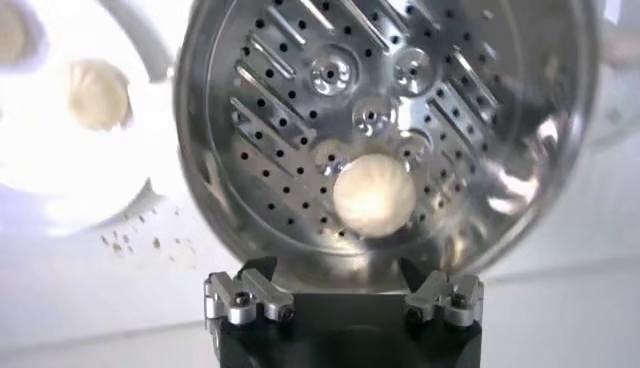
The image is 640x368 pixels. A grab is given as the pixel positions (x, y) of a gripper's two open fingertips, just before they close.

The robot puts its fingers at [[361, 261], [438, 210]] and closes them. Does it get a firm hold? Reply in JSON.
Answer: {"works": false, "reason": "misses"}

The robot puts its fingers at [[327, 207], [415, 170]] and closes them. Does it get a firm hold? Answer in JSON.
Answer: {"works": true}

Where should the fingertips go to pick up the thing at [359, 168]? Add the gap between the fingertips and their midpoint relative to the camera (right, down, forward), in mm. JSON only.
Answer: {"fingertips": [[331, 218], [415, 166]], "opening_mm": 90, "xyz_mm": [45, 7, 301]}

